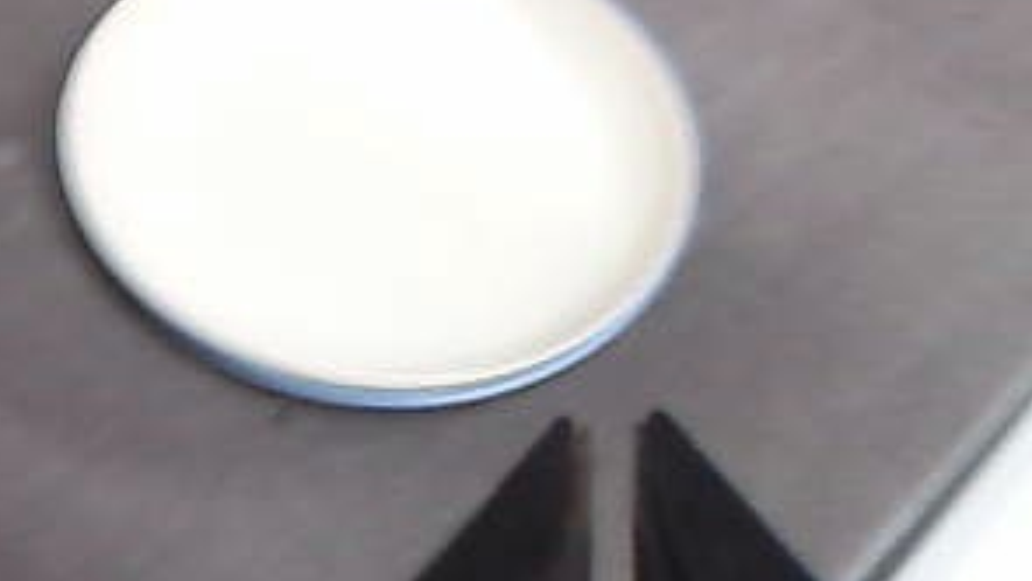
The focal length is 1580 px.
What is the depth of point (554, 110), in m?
0.563
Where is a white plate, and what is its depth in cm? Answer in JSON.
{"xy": [383, 152], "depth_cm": 54.4}
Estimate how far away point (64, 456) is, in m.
0.466
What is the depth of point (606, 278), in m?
0.520
